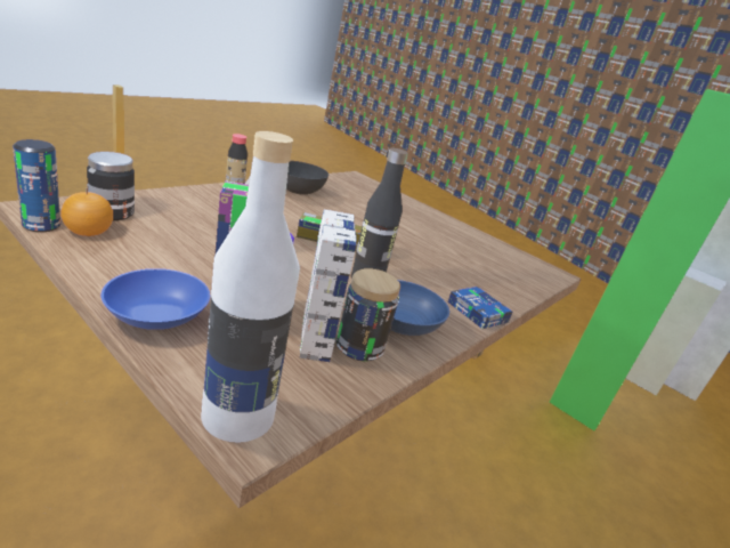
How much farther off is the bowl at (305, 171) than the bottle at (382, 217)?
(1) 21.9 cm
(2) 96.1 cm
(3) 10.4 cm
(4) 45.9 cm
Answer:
4
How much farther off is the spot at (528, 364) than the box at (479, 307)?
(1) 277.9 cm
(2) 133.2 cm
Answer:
2
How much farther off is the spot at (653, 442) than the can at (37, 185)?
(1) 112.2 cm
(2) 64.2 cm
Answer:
1
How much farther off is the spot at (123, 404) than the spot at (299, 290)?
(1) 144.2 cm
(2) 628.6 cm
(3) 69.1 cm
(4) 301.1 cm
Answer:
3
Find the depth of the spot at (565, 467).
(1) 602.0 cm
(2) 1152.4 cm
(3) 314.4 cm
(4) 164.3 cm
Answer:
4
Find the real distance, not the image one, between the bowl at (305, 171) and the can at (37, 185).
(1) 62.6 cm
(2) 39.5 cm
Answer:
1
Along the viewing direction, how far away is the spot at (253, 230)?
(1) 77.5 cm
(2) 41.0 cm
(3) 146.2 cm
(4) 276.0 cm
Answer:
2
